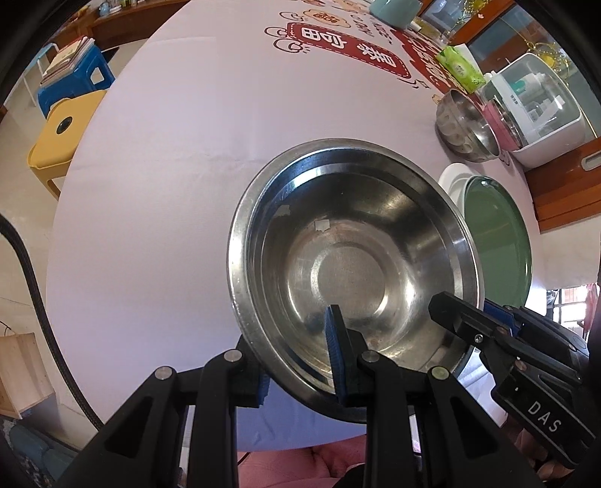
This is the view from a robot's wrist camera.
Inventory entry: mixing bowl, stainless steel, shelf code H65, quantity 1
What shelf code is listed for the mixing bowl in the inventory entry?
The shelf code listed for the mixing bowl is H65.
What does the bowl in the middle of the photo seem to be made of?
Shiny metal, likely stainless steel
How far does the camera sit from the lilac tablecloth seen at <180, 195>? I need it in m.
0.141
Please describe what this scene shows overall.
A black gripper is holding a wide, shiny metal bowl over a table with a pale, pinkish-lilac covering. Smaller bowls, a green plate or tray and a clear-sided bin sit along the right side of the table, and red designs with Chinese characters decorate the far end. Yellow and blue stools stand on the floor to the left.
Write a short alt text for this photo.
Gripper holding a metal bowl above a table
